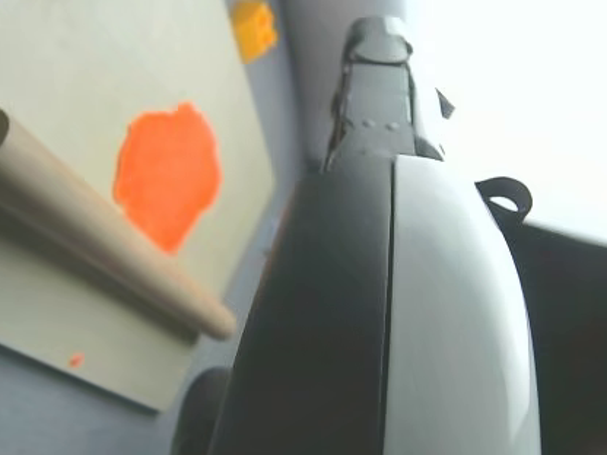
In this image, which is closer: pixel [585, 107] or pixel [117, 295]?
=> pixel [117, 295]
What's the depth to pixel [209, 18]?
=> 275 millimetres
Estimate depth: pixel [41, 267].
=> 214 millimetres
